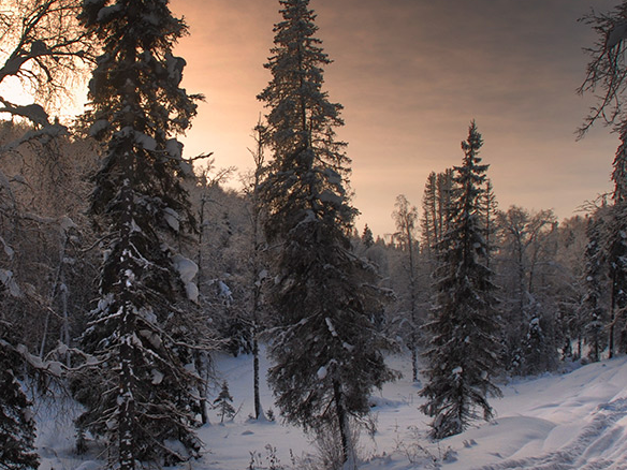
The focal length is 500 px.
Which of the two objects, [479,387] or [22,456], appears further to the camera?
[479,387]

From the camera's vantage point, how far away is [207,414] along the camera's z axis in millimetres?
30470

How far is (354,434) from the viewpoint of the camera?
19.5 metres

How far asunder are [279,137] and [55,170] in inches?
352

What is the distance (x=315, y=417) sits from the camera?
18.2 meters

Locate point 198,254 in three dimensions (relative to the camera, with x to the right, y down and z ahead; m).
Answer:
(-6.24, 0.98, 26.17)

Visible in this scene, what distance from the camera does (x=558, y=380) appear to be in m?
44.0

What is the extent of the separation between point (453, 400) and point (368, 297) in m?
8.98

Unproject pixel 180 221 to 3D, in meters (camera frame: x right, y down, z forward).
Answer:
(-3.18, -0.34, 11.54)

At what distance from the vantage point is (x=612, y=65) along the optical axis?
604cm

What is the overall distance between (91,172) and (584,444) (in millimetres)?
16587

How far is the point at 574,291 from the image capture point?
59367mm

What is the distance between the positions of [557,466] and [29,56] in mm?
15608

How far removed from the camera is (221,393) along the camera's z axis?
28043 millimetres

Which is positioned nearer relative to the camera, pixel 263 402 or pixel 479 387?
pixel 479 387

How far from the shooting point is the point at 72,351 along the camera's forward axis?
33.6ft

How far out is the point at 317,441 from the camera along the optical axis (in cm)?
1719

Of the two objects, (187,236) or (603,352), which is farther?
(603,352)

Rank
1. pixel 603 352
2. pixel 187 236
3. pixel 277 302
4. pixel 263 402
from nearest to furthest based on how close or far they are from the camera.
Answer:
pixel 187 236 < pixel 277 302 < pixel 263 402 < pixel 603 352

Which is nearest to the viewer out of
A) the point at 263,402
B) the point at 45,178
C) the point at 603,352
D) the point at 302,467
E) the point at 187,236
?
the point at 45,178

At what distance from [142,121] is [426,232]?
5788 centimetres

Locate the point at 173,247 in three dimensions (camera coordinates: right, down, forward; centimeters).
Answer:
(-344, 28, 1185)

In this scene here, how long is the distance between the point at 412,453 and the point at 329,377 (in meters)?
3.14
